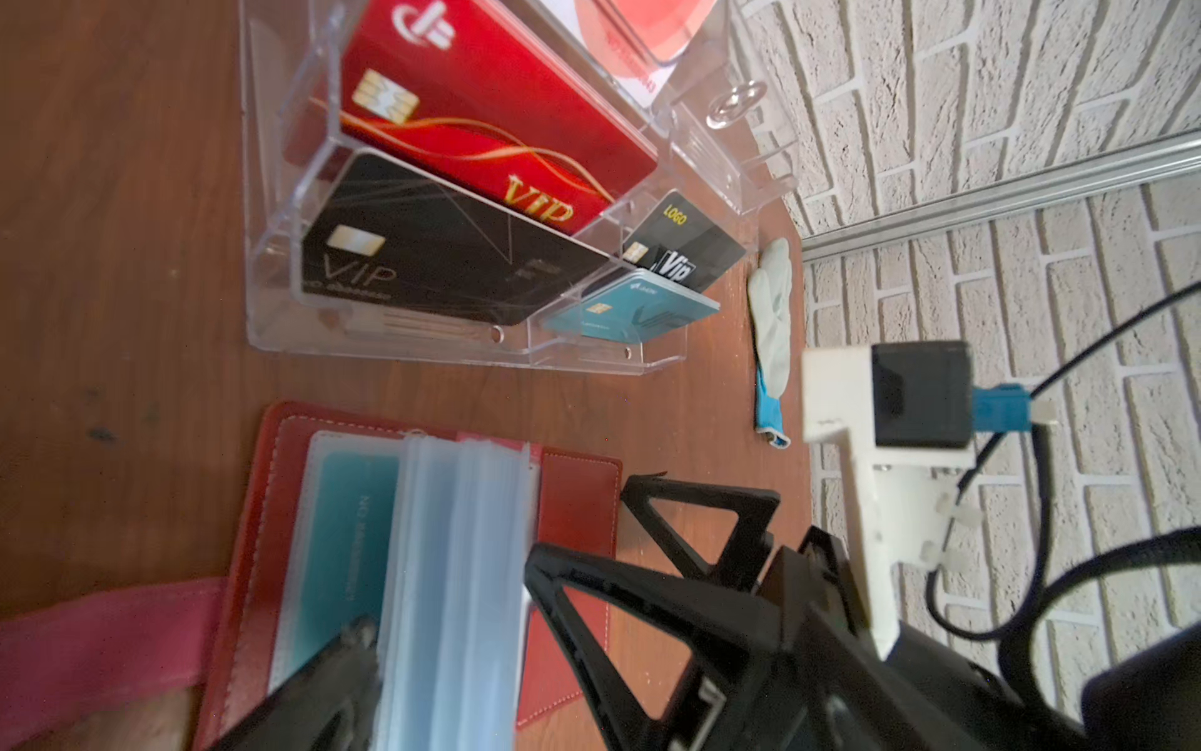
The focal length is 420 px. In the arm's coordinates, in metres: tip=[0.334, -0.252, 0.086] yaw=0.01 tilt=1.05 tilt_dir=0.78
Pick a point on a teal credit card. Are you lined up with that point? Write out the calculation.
Teal credit card: pixel (351, 520)
Going straight down, the gripper lands at: (411, 584)
Offset right in the image ≈ -0.023 m
Offset up in the image ≈ 0.020 m
Image right, in the arm's axes = (cos(yaw), sin(yaw)) = (cos(0.01), sin(0.01)) = (1.000, 0.010)
Image up, in the arm's axes = (-sin(yaw), cos(yaw)) = (-0.010, 1.000)
Move = offset right × image right + offset up × image up = -0.023 × (1.000, 0.010) + 0.020 × (-0.010, 1.000) = (-0.023, 0.020) m
Target = tip + move = (0.334, -0.252) + (-0.023, 0.020) = (0.311, -0.232) m
Distance to move = √((-0.023)² + 0.020²) = 0.030 m
Lined up (within 0.02 m)? 0.030 ≥ 0.02, so no
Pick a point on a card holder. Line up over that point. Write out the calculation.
Card holder: pixel (579, 495)
Going straight down, the gripper lands at: (411, 584)
Offset right in the image ≈ 0.085 m
Offset up in the image ≈ 0.023 m
Image right, in the arm's axes = (cos(yaw), sin(yaw)) = (cos(0.01), sin(0.01)) = (1.000, 0.010)
Image up, in the arm's axes = (-sin(yaw), cos(yaw)) = (-0.010, 1.000)
Move = offset right × image right + offset up × image up = 0.085 × (1.000, 0.010) + 0.023 × (-0.010, 1.000) = (0.085, 0.024) m
Target = tip + move = (0.334, -0.252) + (0.085, 0.024) = (0.419, -0.228) m
Distance to move = √(0.085² + 0.024²) = 0.088 m
Lined up before the move (within 0.02 m)? 0.088 ≥ 0.02, so no
